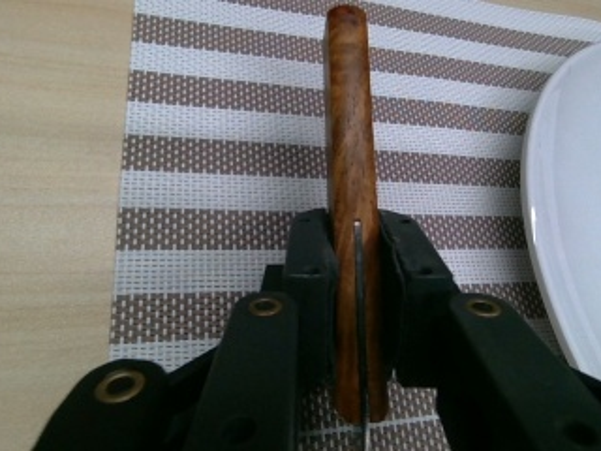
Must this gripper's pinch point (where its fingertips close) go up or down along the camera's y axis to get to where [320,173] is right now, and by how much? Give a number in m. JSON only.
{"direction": "up", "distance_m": 0.023}

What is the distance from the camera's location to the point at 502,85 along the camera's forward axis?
0.519 ft

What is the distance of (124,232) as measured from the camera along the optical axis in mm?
105

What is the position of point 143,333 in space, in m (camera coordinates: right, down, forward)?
(-0.037, 0.025, 0.097)

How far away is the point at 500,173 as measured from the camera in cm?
14.0

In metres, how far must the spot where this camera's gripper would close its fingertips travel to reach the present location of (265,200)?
0.029

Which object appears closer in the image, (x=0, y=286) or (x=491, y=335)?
(x=491, y=335)

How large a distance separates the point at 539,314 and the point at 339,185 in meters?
0.083

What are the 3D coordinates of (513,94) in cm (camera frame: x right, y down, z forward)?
(8.5, -5.2, 15.8)

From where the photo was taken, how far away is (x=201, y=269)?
10.6 cm

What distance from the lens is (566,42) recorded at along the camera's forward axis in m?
0.180

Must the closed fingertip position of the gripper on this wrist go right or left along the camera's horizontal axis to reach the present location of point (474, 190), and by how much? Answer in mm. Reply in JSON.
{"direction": "right", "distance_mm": 44}

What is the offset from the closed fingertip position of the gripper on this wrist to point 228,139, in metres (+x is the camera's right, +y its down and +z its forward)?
(-0.036, -0.033, 0.009)

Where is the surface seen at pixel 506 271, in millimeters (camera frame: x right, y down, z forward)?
(65, 14, 125)

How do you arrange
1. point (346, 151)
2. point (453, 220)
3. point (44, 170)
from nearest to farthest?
point (346, 151)
point (44, 170)
point (453, 220)

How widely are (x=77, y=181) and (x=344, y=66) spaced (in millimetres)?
74

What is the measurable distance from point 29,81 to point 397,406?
0.435 ft

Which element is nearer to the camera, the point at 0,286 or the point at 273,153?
the point at 0,286

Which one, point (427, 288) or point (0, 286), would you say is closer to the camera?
point (427, 288)

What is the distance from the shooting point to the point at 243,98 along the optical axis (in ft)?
0.422

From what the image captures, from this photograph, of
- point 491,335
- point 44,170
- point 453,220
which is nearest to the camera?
point 491,335

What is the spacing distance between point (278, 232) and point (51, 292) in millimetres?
56

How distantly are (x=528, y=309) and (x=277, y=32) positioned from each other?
0.404 feet

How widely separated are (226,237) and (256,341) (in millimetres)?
52

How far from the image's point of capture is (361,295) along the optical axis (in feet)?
0.267

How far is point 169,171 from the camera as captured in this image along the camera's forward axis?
0.114m

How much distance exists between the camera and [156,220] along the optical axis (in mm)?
108
